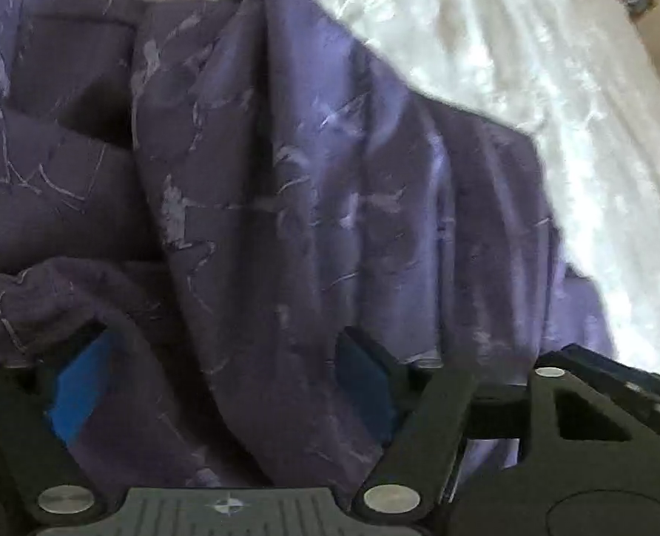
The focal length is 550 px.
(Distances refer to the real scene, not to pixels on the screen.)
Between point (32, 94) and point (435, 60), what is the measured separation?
26.7 cm

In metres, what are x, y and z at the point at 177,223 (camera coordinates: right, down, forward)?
(-0.044, -0.013, 0.155)

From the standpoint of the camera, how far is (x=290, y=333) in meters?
0.156

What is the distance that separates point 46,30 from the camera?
158 millimetres

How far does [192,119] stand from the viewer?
16.0cm

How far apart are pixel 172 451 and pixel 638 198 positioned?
1.930 feet

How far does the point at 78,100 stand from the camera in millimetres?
158

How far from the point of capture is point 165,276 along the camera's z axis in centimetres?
16.2

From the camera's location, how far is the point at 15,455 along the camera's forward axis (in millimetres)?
66

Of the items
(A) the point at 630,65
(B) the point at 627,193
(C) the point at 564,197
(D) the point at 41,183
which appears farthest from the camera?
(A) the point at 630,65

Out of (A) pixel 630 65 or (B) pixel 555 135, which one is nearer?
(B) pixel 555 135

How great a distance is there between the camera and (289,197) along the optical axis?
0.532 ft

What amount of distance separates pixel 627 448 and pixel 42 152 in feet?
0.525

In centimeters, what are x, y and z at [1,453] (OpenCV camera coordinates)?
(-4.5, 2.8, 6.6)

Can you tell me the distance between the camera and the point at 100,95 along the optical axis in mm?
160

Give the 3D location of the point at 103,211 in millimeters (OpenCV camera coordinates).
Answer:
(-68, -17, 156)

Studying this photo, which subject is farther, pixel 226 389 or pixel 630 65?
pixel 630 65

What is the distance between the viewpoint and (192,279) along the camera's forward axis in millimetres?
154

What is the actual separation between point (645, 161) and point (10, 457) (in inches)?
29.91

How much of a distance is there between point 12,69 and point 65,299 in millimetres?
81

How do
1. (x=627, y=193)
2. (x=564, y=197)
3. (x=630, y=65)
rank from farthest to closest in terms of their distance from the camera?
(x=630, y=65)
(x=627, y=193)
(x=564, y=197)

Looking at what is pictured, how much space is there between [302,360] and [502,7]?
462 millimetres
